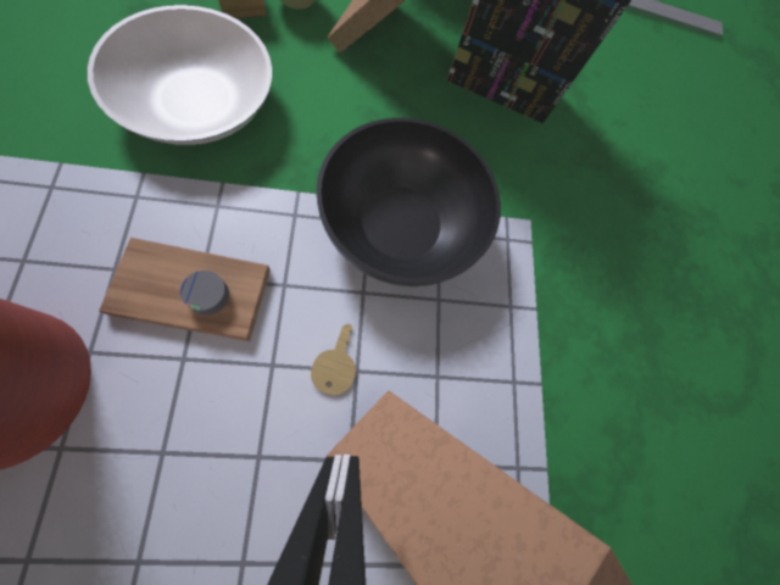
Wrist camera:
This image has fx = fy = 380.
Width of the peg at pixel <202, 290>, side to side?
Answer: About 2.4 cm.
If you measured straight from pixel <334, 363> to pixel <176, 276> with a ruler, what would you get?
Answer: About 11.0 cm.
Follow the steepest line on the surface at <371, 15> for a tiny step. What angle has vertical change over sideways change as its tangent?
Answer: About 90°.
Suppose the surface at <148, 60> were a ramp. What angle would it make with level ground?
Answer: About 37°.
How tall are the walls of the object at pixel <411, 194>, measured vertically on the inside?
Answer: About 3.6 cm.
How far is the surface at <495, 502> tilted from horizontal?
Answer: About 57°.
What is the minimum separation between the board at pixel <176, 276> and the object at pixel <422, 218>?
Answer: About 4.3 cm.
